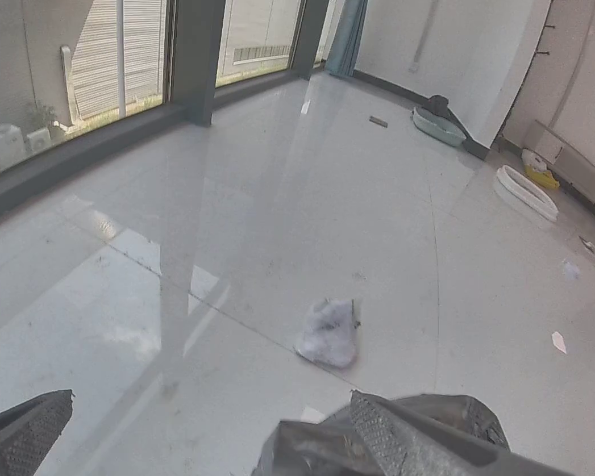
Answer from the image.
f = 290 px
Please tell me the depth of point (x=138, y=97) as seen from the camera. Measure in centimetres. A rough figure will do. I'd estimate 83 centimetres.
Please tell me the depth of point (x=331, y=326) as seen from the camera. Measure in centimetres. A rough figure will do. I'd estimate 45 centimetres.
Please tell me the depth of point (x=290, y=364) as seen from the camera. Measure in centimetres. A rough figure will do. I'd estimate 45 centimetres.
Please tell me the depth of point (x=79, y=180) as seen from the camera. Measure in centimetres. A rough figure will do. I'd estimate 59 centimetres.
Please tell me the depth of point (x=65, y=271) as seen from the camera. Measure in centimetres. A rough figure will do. I'd estimate 41 centimetres.
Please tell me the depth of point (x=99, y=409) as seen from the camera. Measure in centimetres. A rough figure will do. I'd estimate 29 centimetres.
